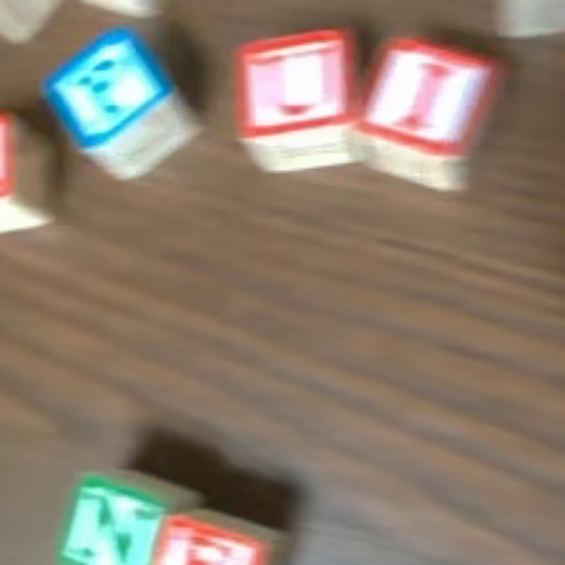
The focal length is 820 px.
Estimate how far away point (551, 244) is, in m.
0.244
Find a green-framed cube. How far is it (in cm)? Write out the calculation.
Location: (124, 500)
Opposite edges: (70, 507), (157, 541)
Span in the image = √((157 - 70)² + (541 - 507)²) = 93 px
Real span ≈ 2.9 cm
Depth = focal length × real span / span in the image = 820 × 2.9 / 93 = 25.6 cm
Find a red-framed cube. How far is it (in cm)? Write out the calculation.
Location: (297, 69)
Opposite edges: (296, 36), (296, 169)
Span in the image = 169 - 36 = 133 px
Real span ≈ 3.9 cm
Depth = focal length × real span / span in the image = 820 × 3.9 / 133 = 24.0 cm
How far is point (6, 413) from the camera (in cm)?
28.8
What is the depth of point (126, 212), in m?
0.282
